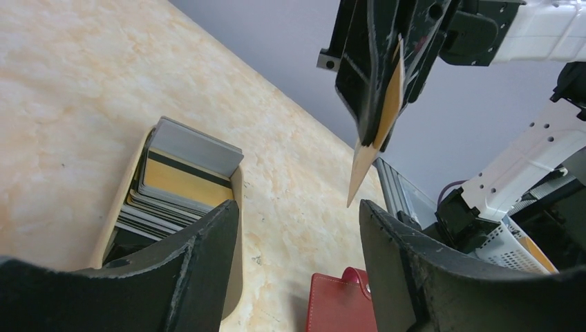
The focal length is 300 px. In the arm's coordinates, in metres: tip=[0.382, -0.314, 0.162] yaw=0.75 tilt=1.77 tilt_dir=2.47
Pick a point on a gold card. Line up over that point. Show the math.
Gold card: pixel (365, 152)
Where the gripper would land: (181, 324)
Gap right in the image ≈ 0.021 m
Gap up in the image ≈ 0.026 m
Image right, in the arm's axes = (cos(yaw), sin(yaw)) = (cos(0.75), sin(0.75)) = (0.732, 0.682)
Image up, in the arm's axes = (-sin(yaw), cos(yaw)) = (-0.682, 0.732)
Move = gap right · image right + gap up · image up = 0.021 · (0.732, 0.682) + 0.026 · (-0.682, 0.732) = (-0.002, 0.033) m
Target = tip + move = (0.382, -0.314) + (-0.002, 0.033) = (0.380, -0.281) m
Distance to move = √((-0.002)² + 0.033²) = 0.033 m
Lined up before the move (within 0.02 m)? 0.033 ≥ 0.02, so no
